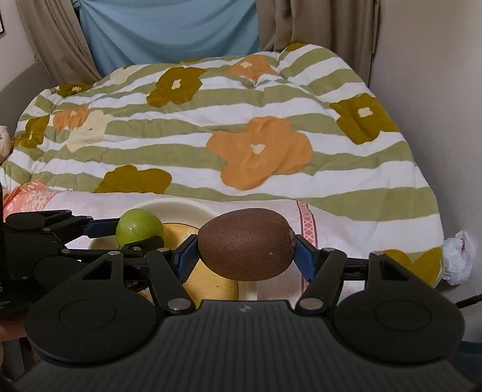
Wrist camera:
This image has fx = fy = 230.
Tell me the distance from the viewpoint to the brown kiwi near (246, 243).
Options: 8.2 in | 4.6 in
4.6 in

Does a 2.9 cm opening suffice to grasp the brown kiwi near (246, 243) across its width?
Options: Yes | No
No

